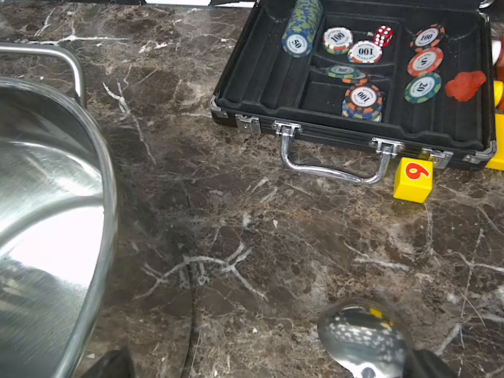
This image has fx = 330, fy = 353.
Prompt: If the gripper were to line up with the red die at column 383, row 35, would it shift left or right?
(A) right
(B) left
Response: A

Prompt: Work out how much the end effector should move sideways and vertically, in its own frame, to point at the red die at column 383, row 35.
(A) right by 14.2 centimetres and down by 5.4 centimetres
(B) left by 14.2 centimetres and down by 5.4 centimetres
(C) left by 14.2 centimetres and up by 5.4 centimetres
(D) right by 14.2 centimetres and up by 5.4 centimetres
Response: D

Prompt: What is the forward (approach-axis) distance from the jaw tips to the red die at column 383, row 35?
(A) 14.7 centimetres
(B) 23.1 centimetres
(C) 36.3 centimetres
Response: C

